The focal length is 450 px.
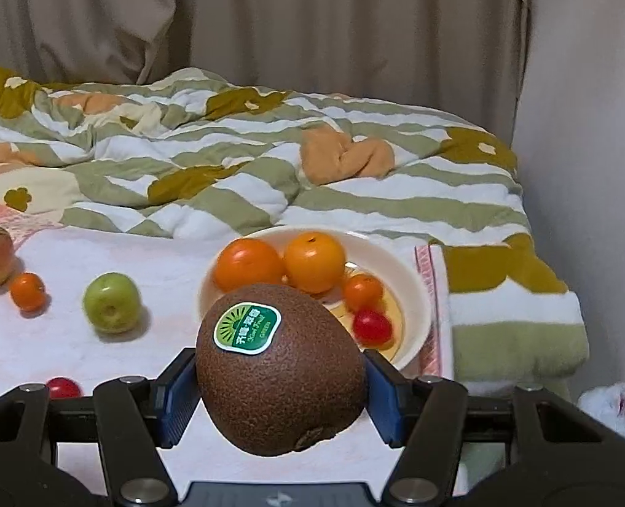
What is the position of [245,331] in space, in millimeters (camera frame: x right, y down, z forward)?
(-18, 21, 121)

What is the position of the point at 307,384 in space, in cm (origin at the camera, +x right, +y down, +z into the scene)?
(-0.1, 3.3, 11.3)

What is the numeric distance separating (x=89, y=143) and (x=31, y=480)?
1.151 meters

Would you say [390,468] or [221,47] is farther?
[221,47]

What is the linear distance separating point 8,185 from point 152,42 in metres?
0.694

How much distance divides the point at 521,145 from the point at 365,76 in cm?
55.1

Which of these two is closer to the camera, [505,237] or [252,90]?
[505,237]

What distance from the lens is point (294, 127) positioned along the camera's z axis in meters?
1.127

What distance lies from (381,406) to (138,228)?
0.694 metres

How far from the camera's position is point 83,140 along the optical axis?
1032 mm

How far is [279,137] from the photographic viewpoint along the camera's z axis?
1.088 metres

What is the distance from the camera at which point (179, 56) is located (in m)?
1.423

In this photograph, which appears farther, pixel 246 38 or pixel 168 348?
pixel 246 38

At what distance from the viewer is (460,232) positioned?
0.823 meters

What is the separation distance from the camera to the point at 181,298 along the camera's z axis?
418 mm

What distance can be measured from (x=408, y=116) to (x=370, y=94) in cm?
29.9

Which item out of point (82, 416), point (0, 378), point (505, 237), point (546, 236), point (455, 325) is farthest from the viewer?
point (546, 236)

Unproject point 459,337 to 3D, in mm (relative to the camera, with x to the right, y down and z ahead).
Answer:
(185, 105, 551)

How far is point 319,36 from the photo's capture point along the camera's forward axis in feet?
4.498

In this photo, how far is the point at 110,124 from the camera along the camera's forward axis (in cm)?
103.2

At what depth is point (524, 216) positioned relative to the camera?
853mm

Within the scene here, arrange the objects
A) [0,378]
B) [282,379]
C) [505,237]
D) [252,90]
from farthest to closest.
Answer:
[252,90], [505,237], [0,378], [282,379]

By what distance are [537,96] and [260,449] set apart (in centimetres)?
129.4
